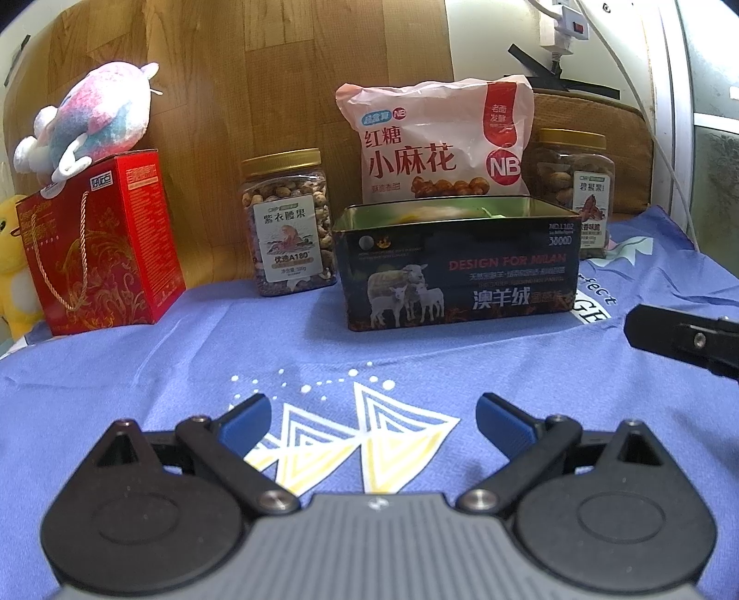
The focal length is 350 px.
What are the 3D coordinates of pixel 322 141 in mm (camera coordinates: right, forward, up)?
(-68, 381, 216)

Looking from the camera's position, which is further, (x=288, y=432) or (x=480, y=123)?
(x=480, y=123)

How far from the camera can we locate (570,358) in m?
0.202

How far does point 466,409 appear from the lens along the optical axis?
18.1 centimetres

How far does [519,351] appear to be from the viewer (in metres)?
0.214

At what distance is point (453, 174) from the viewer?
340 millimetres

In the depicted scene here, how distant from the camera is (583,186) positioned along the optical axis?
0.332 meters

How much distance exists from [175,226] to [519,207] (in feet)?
1.423

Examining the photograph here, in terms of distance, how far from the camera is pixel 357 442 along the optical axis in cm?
16.8

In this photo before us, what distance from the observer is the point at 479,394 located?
0.191 metres

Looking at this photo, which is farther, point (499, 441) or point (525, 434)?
point (499, 441)

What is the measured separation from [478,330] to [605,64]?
0.509 metres

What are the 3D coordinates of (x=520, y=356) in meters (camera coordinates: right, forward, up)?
(0.093, 0.211, -0.026)

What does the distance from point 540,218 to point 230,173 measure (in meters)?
0.363

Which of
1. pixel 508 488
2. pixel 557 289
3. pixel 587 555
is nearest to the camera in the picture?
pixel 587 555

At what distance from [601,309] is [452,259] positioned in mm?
149

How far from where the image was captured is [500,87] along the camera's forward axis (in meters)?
0.318
